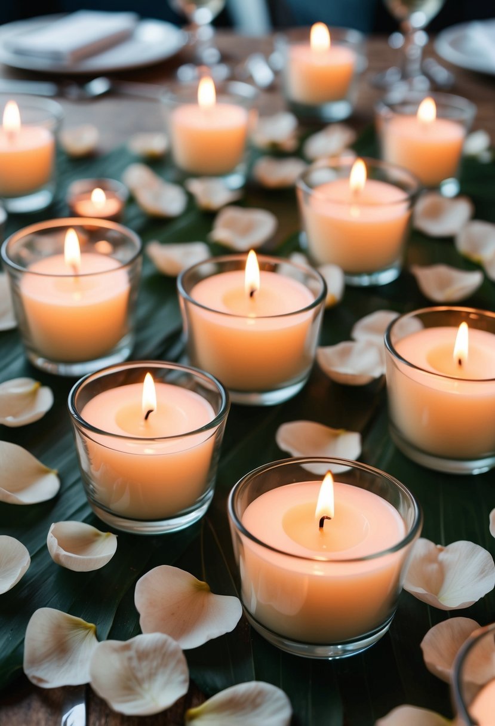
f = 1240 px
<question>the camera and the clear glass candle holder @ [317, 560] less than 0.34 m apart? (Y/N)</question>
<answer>N</answer>
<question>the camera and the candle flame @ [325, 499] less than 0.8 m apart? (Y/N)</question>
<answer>Y</answer>
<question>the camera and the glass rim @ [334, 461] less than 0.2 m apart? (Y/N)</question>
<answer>N</answer>
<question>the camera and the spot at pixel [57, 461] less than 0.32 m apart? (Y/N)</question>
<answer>N</answer>
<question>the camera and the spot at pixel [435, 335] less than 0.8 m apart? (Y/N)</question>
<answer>Y</answer>
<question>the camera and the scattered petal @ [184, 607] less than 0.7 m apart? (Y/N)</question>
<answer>Y</answer>
